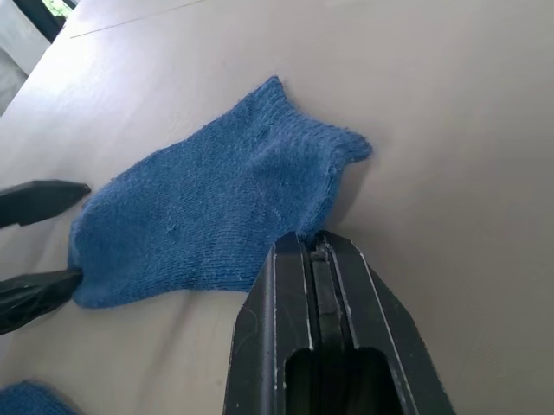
Pixel (278, 80) sits 155 mm from the camera.
In the real scene, pixel (414, 266) and pixel (98, 86) are separated by 329 mm, point to point.
The distance from the camera to pixel (222, 54) comes out to 209 mm.
From the camera's viewpoint, the closer of pixel (265, 239) and pixel (98, 86) is pixel (265, 239).
The distance between the lens and pixel (446, 271) is 91 mm.
